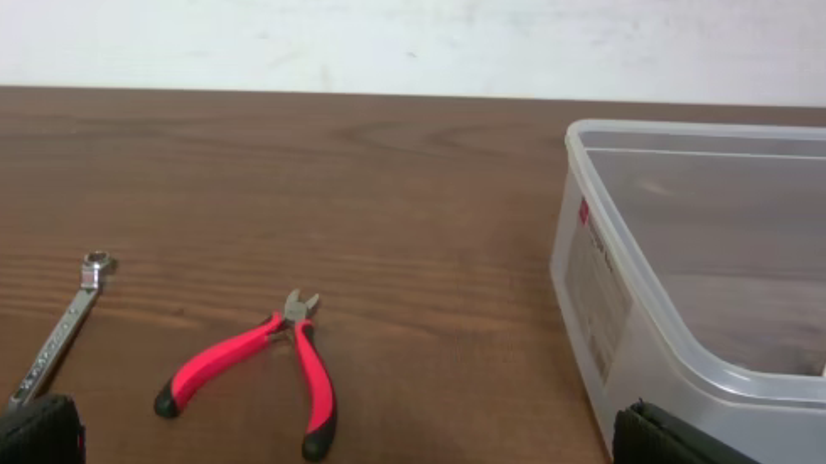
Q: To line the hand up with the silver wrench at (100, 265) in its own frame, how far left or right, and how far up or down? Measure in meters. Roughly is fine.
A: 0.16m to the left, 0.10m down
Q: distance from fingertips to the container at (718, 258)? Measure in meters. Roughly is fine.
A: 0.35m
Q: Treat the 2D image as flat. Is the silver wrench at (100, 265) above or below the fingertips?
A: above
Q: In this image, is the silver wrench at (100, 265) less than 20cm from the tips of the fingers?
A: no
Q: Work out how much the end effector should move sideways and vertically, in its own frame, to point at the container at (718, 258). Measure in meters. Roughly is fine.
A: 0.24m to the right, 0.09m down
